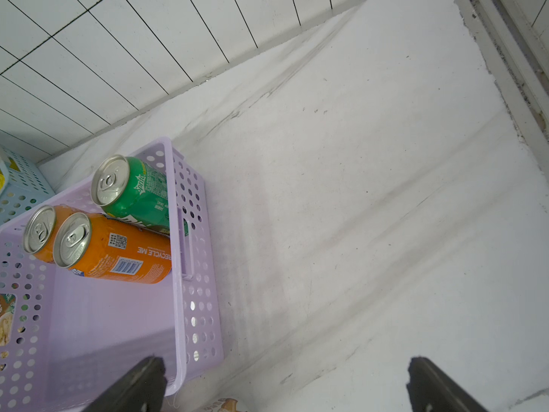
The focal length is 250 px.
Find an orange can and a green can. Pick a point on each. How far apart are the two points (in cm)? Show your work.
Orange can: at (101, 247), depth ≈ 25.8 cm
Green can: at (128, 189), depth ≈ 25.8 cm
Offset across the image ≈ 6.2 cm
Depth offset = 25.8 − 25.8 = 0.0 cm
Straight-line distance = √(offset across the image² + depth offset²) = √(6.2² + 0.0²) = 6.2 cm
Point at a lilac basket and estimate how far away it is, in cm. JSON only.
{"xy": [88, 326], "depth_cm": 37.5}
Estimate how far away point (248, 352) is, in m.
0.283
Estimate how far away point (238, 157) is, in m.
0.362
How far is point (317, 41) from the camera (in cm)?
36.9
